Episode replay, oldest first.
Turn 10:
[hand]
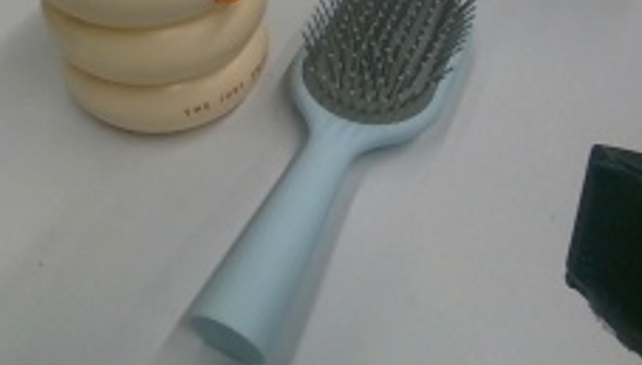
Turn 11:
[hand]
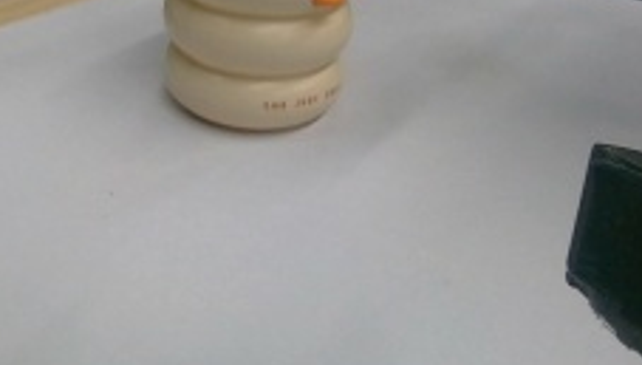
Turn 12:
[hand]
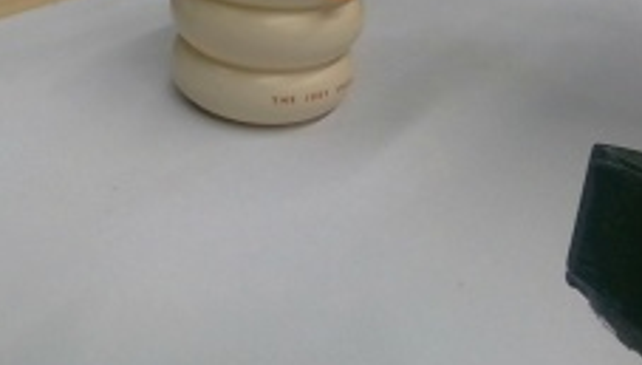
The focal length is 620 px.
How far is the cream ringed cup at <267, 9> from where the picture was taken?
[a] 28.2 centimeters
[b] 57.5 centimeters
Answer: a
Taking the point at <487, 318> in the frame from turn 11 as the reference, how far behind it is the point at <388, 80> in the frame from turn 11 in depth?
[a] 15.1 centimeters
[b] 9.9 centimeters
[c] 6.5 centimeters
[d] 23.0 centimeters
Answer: a
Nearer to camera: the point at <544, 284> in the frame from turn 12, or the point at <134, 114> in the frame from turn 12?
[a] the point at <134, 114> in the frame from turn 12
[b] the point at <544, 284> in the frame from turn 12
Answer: b
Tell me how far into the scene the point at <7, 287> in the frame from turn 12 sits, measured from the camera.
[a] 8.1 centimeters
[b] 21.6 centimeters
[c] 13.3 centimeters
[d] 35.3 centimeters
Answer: b
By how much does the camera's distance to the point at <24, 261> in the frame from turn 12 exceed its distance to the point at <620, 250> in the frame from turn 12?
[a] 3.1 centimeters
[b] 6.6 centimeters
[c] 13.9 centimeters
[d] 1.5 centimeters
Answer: c
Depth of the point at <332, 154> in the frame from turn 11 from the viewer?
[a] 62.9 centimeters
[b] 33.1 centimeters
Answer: b
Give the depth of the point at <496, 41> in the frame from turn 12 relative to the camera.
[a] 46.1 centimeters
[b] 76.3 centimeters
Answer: a
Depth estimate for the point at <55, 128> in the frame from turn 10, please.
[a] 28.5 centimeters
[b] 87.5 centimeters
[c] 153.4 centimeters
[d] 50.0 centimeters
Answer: a
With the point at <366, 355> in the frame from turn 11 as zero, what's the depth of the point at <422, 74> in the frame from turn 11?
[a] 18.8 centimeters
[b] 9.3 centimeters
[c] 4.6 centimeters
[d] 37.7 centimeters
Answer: a
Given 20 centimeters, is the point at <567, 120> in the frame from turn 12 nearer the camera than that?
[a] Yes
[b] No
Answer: b
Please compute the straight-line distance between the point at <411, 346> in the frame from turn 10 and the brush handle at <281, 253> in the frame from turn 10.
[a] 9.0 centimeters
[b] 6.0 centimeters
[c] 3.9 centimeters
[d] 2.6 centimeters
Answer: b
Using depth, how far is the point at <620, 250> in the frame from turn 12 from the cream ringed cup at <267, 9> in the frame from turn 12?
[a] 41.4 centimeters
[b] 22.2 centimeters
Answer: b
